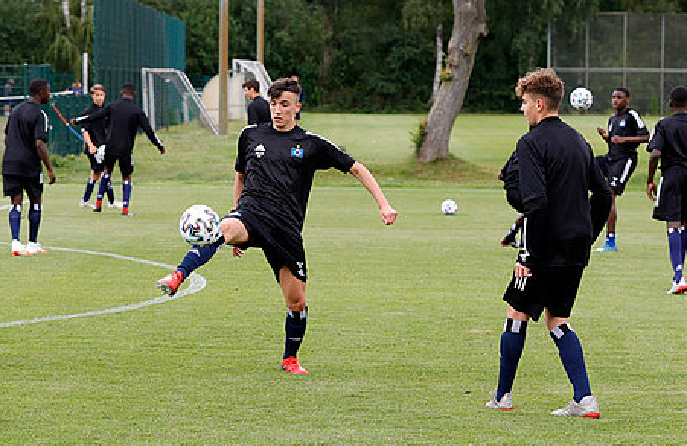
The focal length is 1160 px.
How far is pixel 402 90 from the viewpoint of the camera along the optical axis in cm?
7287

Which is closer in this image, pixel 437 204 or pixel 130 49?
pixel 437 204

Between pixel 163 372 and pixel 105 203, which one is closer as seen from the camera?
pixel 163 372

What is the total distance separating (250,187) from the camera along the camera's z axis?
319 inches

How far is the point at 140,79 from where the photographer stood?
40454mm

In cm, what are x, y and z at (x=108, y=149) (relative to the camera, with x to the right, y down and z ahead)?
(-402, -125, 1981)

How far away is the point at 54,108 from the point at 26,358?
903 inches

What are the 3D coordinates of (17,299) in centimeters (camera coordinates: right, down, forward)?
(-316, 74, 1122)

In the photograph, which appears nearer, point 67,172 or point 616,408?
point 616,408

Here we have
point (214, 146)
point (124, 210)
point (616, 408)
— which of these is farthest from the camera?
point (214, 146)

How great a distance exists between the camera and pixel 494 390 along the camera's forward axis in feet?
25.0

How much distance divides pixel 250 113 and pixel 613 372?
14.4 meters

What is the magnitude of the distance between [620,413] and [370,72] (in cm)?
6666

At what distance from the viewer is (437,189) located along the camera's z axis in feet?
88.3

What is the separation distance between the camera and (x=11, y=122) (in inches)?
570

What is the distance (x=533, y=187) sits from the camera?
656 centimetres

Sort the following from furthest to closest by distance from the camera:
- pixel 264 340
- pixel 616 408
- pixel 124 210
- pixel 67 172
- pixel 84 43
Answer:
pixel 84 43 > pixel 67 172 > pixel 124 210 > pixel 264 340 > pixel 616 408

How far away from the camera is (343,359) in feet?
28.4

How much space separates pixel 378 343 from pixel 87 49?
57185 mm

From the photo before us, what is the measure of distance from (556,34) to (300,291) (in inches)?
2340

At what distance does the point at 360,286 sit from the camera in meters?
12.5

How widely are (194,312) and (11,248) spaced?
539cm

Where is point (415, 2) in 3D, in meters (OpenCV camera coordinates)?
(4.14, -12.78, 67.24)
